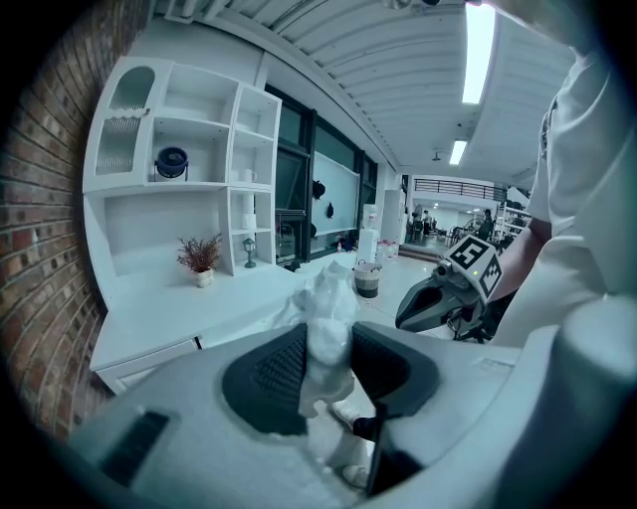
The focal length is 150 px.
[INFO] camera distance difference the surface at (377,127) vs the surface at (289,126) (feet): 2.4
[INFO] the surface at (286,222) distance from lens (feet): 6.3
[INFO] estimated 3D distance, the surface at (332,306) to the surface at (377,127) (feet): 11.4
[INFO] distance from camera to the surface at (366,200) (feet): 11.7
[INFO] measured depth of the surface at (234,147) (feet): 2.6
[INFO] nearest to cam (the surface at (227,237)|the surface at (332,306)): surface at (332,306)
